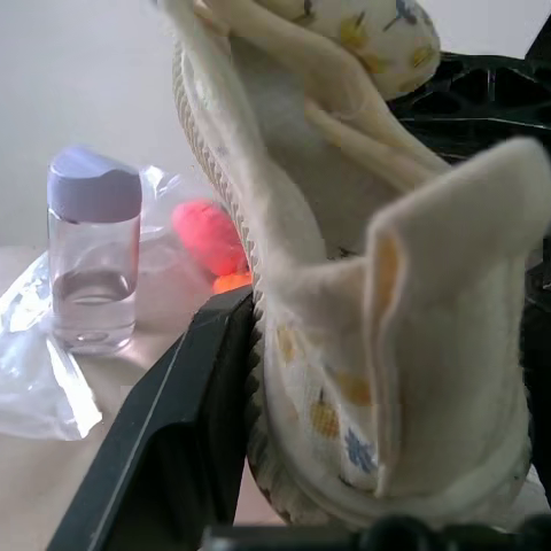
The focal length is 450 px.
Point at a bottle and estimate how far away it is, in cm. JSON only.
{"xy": [94, 192], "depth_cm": 26.3}
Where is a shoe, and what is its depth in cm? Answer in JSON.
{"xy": [301, 163], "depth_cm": 7.2}
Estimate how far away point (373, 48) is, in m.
0.075
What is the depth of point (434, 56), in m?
0.081
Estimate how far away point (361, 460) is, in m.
0.058
